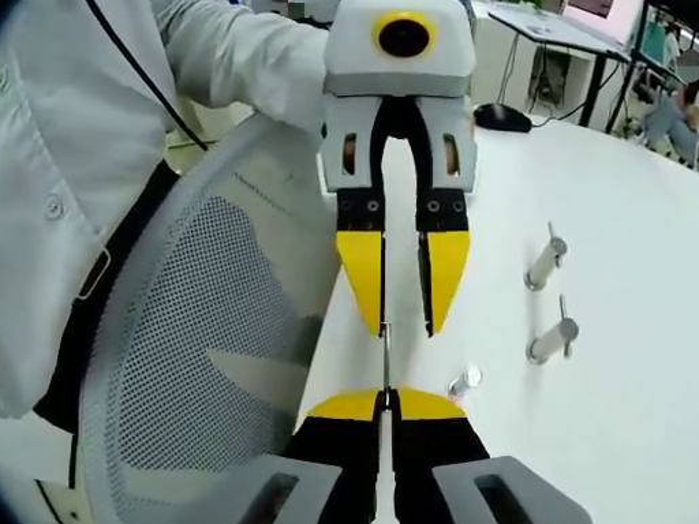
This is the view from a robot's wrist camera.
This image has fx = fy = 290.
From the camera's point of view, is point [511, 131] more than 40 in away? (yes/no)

no

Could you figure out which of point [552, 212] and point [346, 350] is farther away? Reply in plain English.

point [552, 212]

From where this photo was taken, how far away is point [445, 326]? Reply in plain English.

Looks like 9.9 in.

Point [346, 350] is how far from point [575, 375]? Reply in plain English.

It comes to 8.8 in.

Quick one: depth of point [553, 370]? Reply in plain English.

Close to 8.0 in.

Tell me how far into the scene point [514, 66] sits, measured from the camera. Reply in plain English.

It's about 52.2 in away.

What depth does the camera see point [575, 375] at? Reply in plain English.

Looks like 7.6 in.

